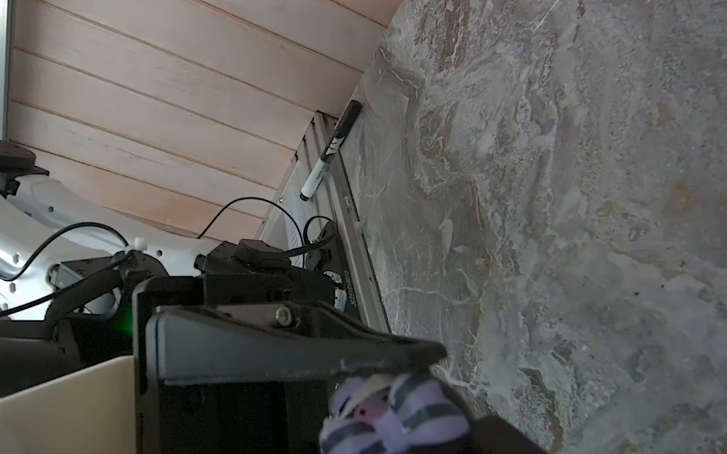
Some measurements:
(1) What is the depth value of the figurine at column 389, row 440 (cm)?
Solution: 9.5 cm.
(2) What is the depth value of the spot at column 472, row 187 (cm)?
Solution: 35.8 cm.
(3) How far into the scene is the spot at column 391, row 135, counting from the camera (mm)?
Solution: 482 mm.
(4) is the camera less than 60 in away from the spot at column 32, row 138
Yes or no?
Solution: Yes.
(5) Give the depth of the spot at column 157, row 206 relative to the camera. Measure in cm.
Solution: 74.5 cm.
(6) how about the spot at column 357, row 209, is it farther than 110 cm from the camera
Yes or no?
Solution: No.
